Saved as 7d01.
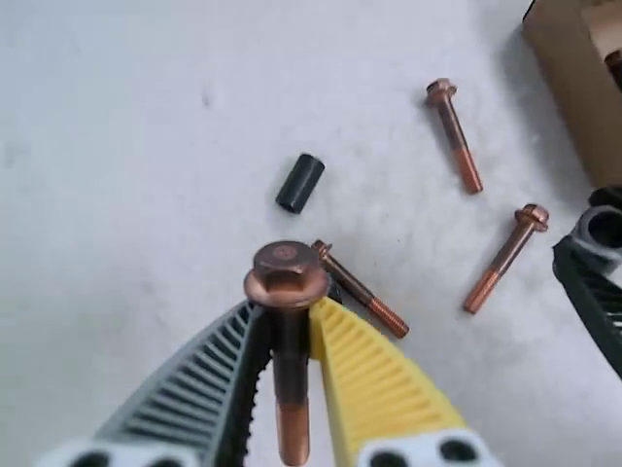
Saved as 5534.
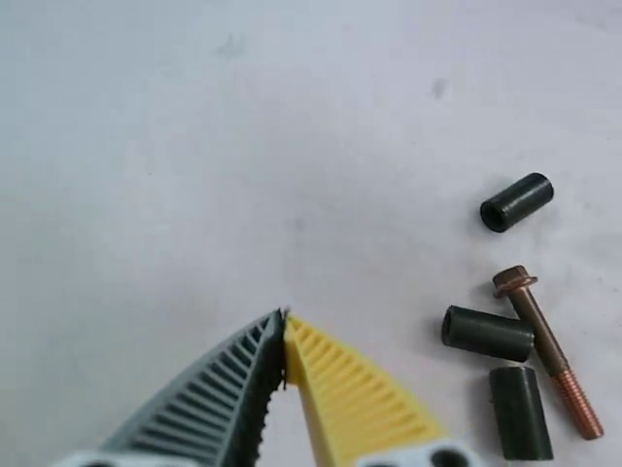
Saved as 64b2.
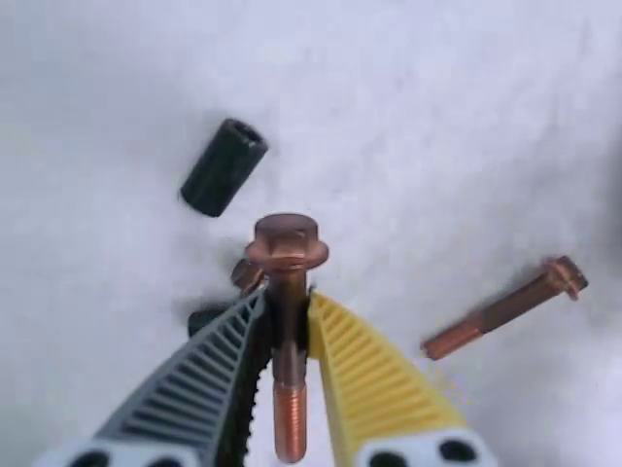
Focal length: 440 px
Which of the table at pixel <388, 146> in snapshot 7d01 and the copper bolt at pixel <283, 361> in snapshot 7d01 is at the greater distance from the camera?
table
